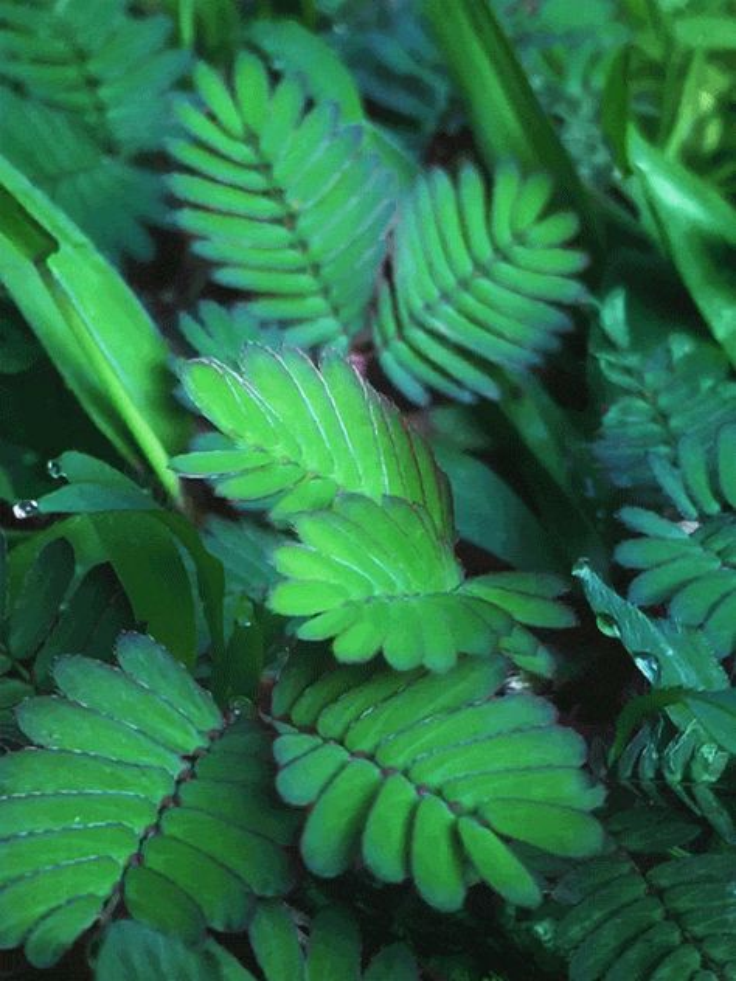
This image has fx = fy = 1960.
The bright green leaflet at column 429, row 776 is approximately 2.1 centimetres in width.
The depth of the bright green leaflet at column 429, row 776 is 17.6 centimetres.
